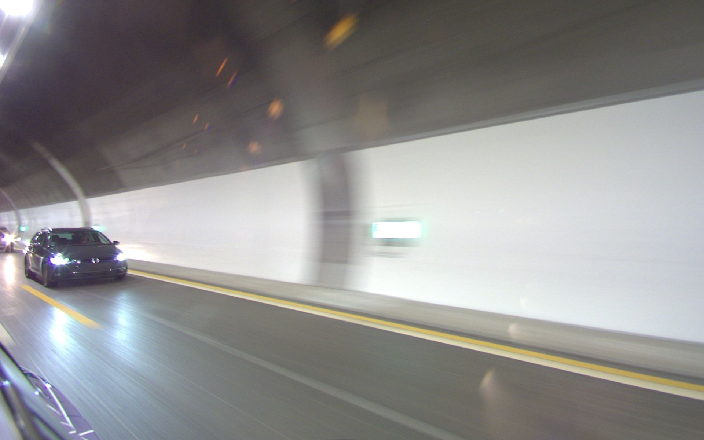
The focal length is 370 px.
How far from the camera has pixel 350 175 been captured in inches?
320

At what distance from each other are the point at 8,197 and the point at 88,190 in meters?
21.7

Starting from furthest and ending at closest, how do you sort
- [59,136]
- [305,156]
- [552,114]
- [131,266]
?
[59,136], [131,266], [305,156], [552,114]

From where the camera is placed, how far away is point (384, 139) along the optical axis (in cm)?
739

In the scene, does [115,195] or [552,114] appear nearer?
[552,114]

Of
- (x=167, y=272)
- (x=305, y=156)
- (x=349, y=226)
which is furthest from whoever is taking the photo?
(x=167, y=272)

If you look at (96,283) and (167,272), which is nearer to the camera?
(96,283)

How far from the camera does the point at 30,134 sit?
1880cm

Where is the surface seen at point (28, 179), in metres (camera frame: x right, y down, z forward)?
(-22.42, -2.68, 25.75)

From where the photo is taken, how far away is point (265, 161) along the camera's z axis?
32.4 ft

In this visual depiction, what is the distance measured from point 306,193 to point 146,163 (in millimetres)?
8609

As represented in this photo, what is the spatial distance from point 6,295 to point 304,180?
6.93 meters

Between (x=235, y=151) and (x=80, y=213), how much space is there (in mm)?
17725

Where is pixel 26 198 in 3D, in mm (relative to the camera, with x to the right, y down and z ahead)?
(-26162, -1640, 29874)

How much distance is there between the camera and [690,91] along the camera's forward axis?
445 centimetres

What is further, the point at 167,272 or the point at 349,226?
the point at 167,272

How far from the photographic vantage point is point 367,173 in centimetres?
791

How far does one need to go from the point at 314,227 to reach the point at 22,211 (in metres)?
36.5

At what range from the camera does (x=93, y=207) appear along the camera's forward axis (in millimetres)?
20493

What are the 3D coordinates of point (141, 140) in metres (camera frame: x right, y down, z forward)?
(-7.53, -2.79, 13.44)

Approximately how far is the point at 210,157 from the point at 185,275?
3612mm

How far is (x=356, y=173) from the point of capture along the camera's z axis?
8.06 meters

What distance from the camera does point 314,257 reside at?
29.4 feet
